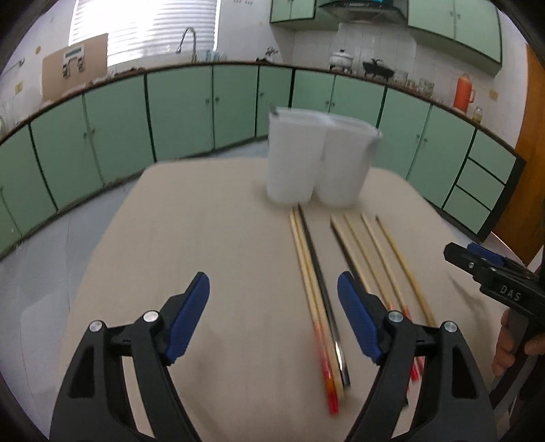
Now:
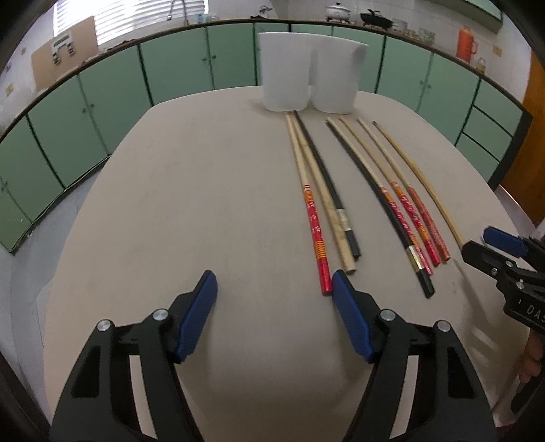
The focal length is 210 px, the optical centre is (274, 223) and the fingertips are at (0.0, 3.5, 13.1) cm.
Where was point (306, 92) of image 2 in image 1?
[312, 185]
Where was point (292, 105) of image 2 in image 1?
[297, 195]
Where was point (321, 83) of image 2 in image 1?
[329, 177]
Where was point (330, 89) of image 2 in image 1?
[337, 183]
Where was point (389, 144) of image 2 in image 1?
[391, 249]
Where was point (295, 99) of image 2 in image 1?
[300, 190]
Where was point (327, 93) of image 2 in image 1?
[333, 187]
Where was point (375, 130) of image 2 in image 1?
[378, 230]
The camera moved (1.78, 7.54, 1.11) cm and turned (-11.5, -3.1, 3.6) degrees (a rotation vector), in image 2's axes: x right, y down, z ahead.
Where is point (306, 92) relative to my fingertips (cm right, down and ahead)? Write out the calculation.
Same point in image 1: (312, 185)
Lens distortion: too large to triangulate
Estimated depth ≈ 25.8 cm
Right of the camera ≈ 4.6 cm
Down from the camera ≈ -18.9 cm
Offset = (right, down, depth) - fingertips = (4.6, -18.9, 25.8) - (0.0, 3.5, 13.1) = (4.6, -22.4, 12.7) cm
Between the fingers? no
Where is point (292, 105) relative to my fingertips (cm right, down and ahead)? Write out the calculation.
Same point in image 1: (297, 195)
Lens distortion: too large to triangulate
Estimated depth ≈ 26.7 cm
Right of the camera ≈ 2.7 cm
Down from the camera ≈ -17.0 cm
Offset = (right, down, depth) - fingertips = (2.7, -17.0, 26.7) - (0.0, 3.5, 13.1) = (2.7, -20.5, 13.6) cm
Between the fingers? no
